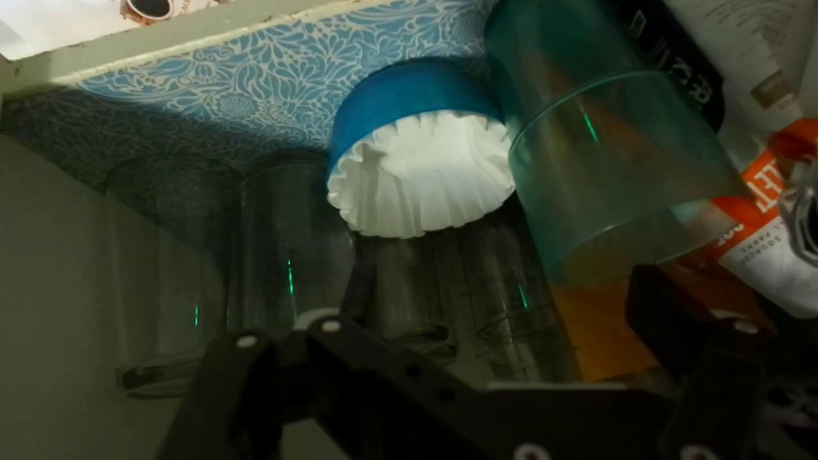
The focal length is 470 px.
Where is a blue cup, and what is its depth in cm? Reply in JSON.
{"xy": [409, 96], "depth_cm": 24.1}
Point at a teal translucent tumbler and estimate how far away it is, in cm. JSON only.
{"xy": [614, 154], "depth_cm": 18.9}
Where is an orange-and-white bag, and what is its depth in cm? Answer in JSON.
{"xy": [767, 210], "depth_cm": 20.4}
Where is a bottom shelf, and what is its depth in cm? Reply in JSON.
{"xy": [210, 84], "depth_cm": 24.6}
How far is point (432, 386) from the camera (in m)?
0.09
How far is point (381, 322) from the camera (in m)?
0.31
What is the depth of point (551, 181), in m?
0.20
